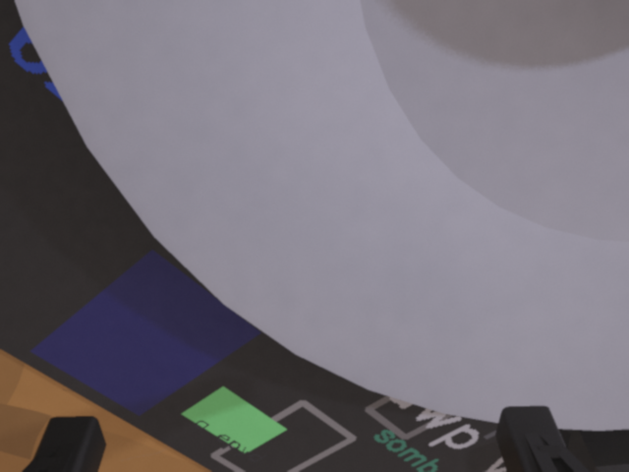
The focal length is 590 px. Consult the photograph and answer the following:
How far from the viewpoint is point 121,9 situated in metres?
0.099

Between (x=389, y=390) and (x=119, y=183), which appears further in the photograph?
(x=389, y=390)

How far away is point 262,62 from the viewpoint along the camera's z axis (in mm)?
108

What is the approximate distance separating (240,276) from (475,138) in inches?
2.32

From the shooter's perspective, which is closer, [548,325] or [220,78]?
[220,78]

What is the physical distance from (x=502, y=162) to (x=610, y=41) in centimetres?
3.1

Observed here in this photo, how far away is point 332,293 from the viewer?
137 mm

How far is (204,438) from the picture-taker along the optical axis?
0.618 ft

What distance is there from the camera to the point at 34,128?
4.95 inches

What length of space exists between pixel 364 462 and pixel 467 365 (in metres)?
0.067

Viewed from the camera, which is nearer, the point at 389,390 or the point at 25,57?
the point at 25,57

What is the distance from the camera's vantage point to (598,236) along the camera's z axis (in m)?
0.140

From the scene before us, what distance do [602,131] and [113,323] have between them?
0.128 metres

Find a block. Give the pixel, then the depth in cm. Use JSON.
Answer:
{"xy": [600, 449], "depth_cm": 17.5}

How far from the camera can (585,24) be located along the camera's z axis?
0.112 m

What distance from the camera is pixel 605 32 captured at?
113 millimetres

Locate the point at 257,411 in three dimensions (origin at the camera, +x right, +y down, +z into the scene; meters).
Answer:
(-0.018, 0.054, 0.181)

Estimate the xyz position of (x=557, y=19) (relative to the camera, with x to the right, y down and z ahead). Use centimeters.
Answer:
(4.6, -4.1, 11.1)
